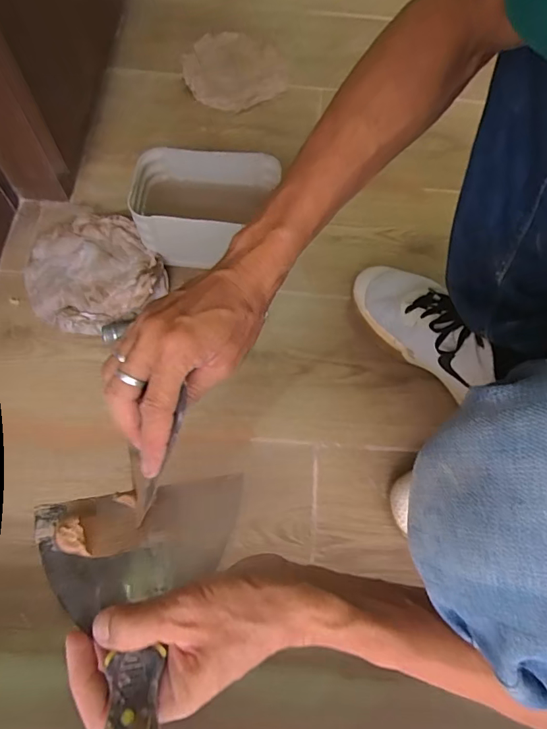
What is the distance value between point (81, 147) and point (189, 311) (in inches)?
22.06

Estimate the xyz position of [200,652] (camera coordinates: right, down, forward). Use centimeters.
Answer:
(-4.0, 15.5, 24.0)

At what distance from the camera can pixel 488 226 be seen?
41.4 centimetres

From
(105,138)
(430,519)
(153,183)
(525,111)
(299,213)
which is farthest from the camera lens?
(105,138)

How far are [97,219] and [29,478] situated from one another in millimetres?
332

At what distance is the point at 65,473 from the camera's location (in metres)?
0.508

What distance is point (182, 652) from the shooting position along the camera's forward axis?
0.801 ft

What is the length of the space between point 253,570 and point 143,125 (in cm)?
70.2

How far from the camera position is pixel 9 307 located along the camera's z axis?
57.1 cm

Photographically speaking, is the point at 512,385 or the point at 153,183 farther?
the point at 153,183

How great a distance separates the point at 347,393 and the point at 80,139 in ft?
1.884

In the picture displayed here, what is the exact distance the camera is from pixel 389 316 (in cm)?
53.9

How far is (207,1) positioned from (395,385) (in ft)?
2.673

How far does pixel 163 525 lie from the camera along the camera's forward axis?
30.2 cm

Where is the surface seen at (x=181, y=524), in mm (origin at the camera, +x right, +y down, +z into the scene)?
(-63, 109, 304)

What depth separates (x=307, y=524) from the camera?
0.499 metres

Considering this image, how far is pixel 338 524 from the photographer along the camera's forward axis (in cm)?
50.0

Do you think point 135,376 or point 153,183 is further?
point 153,183

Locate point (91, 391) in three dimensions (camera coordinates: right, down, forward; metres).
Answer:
(-0.217, 0.032, 0.533)

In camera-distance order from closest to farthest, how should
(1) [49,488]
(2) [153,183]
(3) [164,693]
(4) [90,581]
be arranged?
(3) [164,693]
(4) [90,581]
(1) [49,488]
(2) [153,183]

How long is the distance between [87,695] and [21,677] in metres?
0.281

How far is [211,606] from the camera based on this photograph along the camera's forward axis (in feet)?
0.791

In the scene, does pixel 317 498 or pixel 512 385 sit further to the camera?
pixel 317 498
